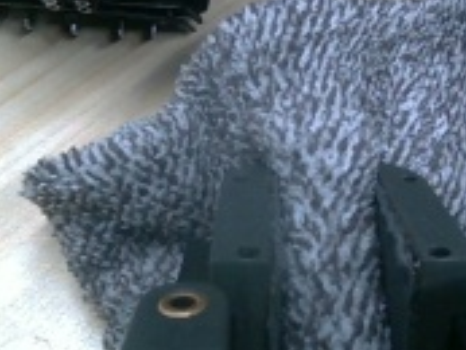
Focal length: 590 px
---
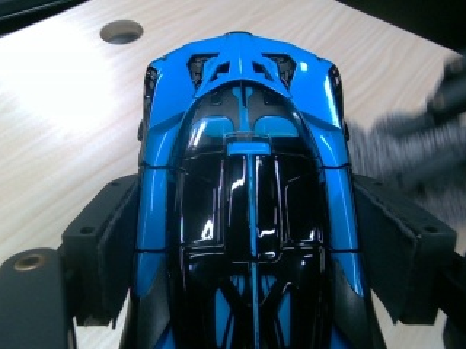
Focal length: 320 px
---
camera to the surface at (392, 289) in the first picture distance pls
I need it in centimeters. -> roughly 7.8 cm
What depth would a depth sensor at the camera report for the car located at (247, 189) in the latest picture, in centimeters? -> roughly 7.9 cm
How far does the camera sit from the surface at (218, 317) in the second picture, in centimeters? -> roughly 7.2 cm
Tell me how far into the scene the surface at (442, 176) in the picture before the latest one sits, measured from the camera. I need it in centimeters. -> roughly 9.7 cm
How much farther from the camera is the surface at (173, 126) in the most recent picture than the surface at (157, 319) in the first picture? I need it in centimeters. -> 2.1 cm
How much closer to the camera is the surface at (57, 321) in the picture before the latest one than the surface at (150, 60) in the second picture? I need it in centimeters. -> 21.8 cm
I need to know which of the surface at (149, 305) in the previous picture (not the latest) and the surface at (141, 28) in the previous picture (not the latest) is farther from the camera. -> the surface at (141, 28) in the previous picture (not the latest)
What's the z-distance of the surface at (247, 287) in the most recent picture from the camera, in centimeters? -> roughly 7.4 cm
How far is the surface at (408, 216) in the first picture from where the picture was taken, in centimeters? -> roughly 7.9 cm
